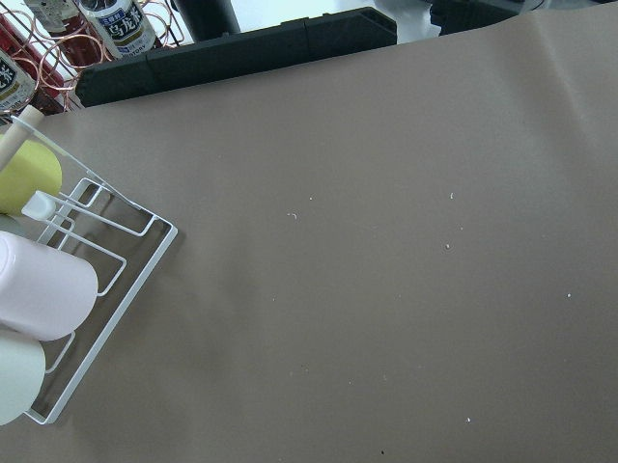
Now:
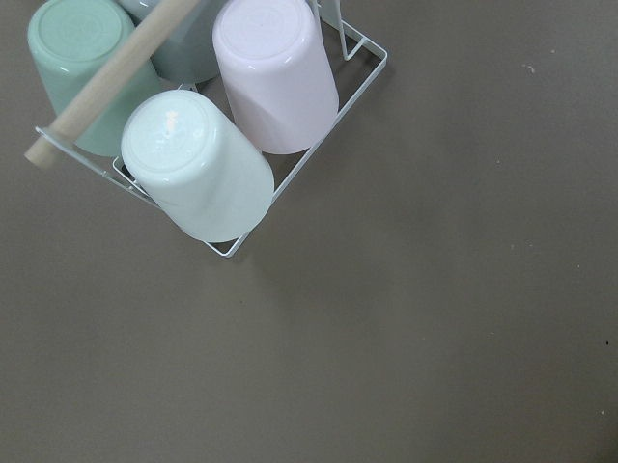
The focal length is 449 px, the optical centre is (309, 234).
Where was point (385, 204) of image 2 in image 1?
[182, 353]
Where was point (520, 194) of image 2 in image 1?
[294, 325]
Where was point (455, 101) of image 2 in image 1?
[235, 253]
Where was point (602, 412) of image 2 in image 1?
out of view
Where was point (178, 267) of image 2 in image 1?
[10, 439]
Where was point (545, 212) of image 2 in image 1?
[316, 338]
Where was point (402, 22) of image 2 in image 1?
[190, 195]
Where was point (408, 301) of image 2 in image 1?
[206, 440]
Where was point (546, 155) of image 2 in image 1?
[312, 287]
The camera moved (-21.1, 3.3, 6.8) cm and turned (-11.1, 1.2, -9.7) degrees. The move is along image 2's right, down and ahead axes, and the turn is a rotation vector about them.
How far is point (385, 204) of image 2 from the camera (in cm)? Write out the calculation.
In image 1: (182, 353)
Lens distortion: small
With the camera's turn undone = (182, 353) rotated by (11.1, -1.2, 9.7) degrees = (165, 241)
Disparity in x = 165 - 385 = -220 px
Pixels from centre = 165 - 309 = -144 px
Depth = (focal length * move right - pixels from centre * move ahead) / disparity = (449 * (-21.1) - (-144) * 6.8) / (-220) = (-9473.9 - (-979.2)) / (-220) = -8494.7 / (-220) = 38.6 cm
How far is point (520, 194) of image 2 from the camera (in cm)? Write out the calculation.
In image 1: (294, 325)
Lens distortion: small
With the camera's turn undone = (294, 325) rotated by (11.1, -1.2, 9.7) degrees = (277, 233)
Disparity in x = 277 - 520 = -243 px
Pixels from centre = 277 - 309 = -32 px
Depth = (focal length * move right - pixels from centre * move ahead) / disparity = (449 * (-21.1) - (-32) * 6.8) / (-243) = (-9473.9 - (-217.6)) / (-243) = -9256.3 / (-243) = 38.1 cm
